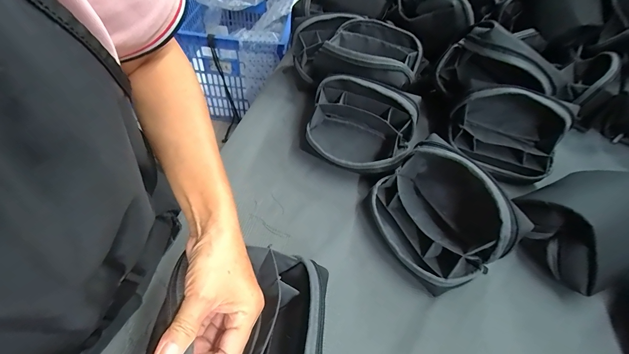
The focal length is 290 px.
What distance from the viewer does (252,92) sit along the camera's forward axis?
1683mm

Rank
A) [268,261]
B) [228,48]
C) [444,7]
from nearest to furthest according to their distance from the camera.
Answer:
[268,261] → [444,7] → [228,48]

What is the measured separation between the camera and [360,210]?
0.445 m

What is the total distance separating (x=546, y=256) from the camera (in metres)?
0.382

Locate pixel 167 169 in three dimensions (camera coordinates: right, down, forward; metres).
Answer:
(-0.137, -0.007, 0.275)

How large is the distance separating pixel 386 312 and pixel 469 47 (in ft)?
1.380

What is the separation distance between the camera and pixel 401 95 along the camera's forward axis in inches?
17.93

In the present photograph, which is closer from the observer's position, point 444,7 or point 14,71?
point 14,71

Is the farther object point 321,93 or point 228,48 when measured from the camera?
point 228,48

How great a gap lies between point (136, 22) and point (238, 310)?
23.9 cm

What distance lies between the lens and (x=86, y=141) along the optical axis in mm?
159

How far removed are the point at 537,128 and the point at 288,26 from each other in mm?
1627

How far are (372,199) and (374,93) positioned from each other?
0.580 ft

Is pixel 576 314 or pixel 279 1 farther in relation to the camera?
pixel 279 1

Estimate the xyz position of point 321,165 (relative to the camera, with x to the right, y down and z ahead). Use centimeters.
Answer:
(1.3, -2.1, 51.1)

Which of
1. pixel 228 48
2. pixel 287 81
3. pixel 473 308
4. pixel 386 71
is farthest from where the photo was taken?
pixel 228 48

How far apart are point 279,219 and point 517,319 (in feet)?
1.073

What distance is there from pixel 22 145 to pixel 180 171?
0.134m

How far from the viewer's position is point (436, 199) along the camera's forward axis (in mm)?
404

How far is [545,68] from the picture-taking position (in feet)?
1.468

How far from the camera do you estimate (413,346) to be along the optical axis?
0.333 m

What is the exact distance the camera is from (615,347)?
0.344 metres

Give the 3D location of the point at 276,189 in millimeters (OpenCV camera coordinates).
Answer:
(-60, 20, 462)
